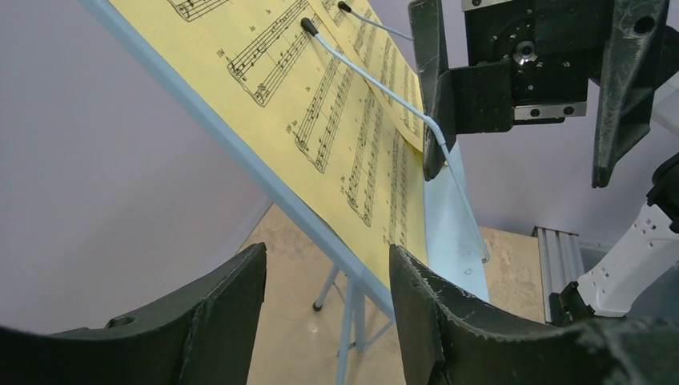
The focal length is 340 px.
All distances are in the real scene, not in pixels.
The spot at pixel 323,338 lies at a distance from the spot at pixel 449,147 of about 560 millimeters.
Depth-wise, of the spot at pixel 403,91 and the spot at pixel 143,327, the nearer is the spot at pixel 143,327.
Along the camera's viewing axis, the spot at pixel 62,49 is 457 millimeters out.
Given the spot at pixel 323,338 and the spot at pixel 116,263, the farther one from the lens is the spot at pixel 323,338.
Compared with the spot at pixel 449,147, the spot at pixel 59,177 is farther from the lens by 240 millimeters.
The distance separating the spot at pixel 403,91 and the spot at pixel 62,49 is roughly 457 millimeters.
